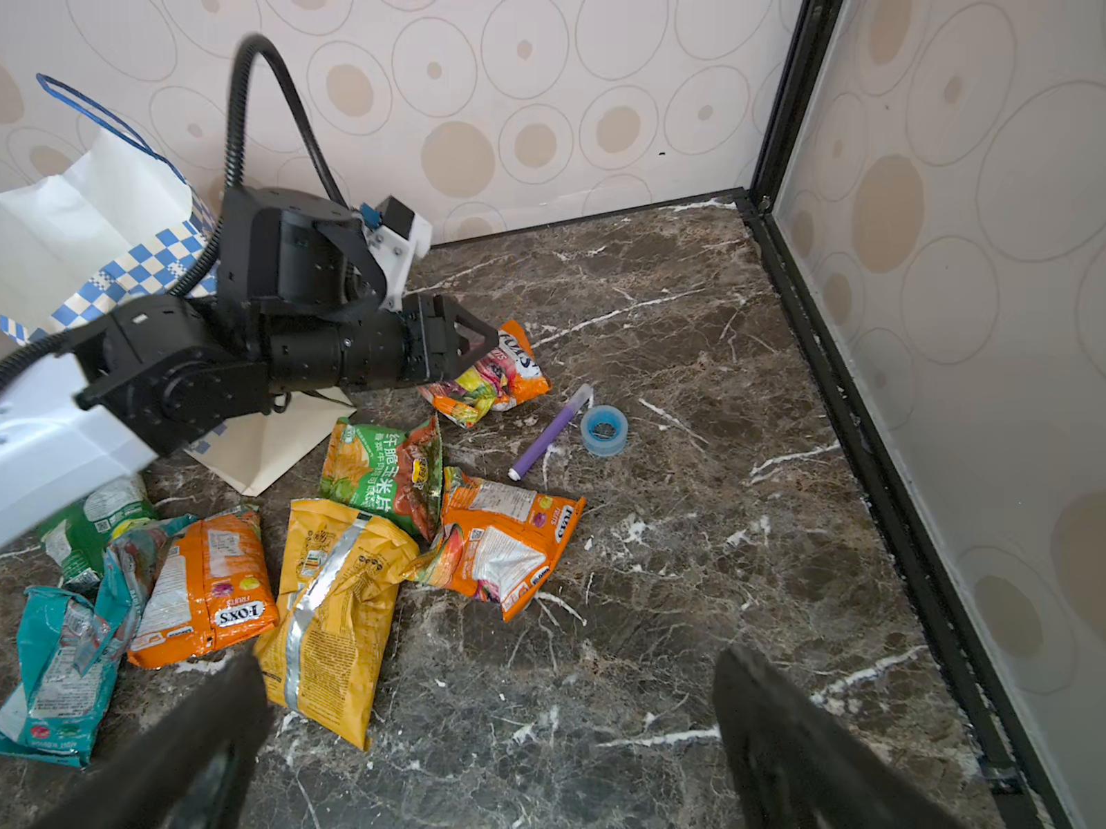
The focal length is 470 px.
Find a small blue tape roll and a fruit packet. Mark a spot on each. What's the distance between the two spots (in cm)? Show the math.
Small blue tape roll: at (603, 416), depth: about 50.7 cm
Fruit packet: at (381, 476), depth: about 48.6 cm
Difference in the image plane: about 24.3 cm
Depth difference = 50.7 - 48.6 = 2.1 cm
Distance = sqrt(difference in the image plane^2 + depth difference^2) = sqrt(24.3^2 + 2.1^2) = 24.4 cm
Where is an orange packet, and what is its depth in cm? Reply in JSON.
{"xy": [211, 606], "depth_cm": 44.6}
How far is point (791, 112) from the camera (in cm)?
58.2
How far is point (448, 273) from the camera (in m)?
0.690
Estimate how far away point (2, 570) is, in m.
0.582
